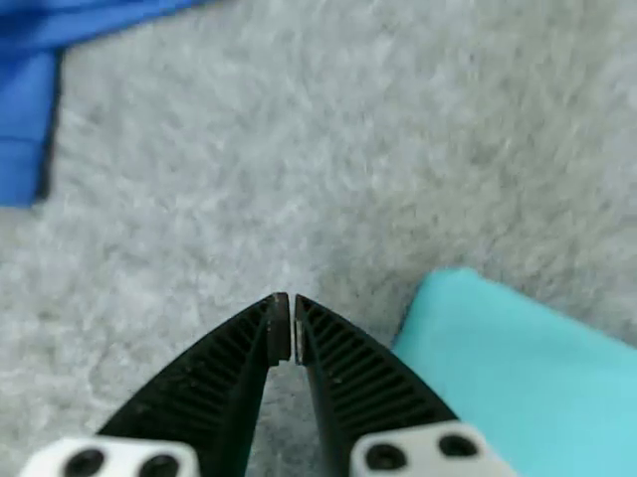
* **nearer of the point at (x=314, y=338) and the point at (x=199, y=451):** the point at (x=199, y=451)
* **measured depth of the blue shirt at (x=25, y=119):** 12.9cm
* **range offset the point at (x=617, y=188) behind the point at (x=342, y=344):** 5.2cm
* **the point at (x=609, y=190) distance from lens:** 15.9cm
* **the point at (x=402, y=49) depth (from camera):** 13.8cm
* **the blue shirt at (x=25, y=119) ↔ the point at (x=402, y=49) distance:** 11.2cm
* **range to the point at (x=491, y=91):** 14.5cm
